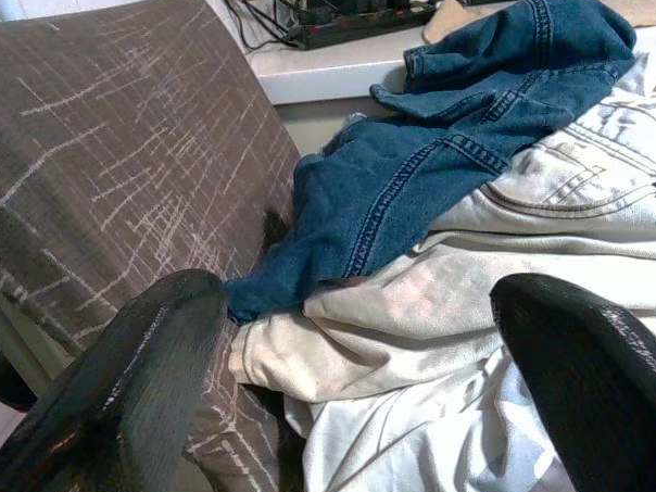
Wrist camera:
* **sensor-to-spot at pixel (79, 190) distance:** 22 cm
* **distance from camera to the spot at pixel (155, 299):** 8 cm
* **Euclidean distance the spot at pixel (79, 190) to the spot at pixel (58, 315):** 6 cm
* **depth order the spot at pixel (427, 156) vs the spot at pixel (166, 26) - farther:** the spot at pixel (166, 26)
* **3D distance between the spot at pixel (310, 299) and the spot at pixel (147, 418):** 22 cm
* **distance from the spot at pixel (166, 26) to the spot at pixel (427, 156):** 25 cm
* **camera depth of the spot at pixel (310, 299):** 29 cm
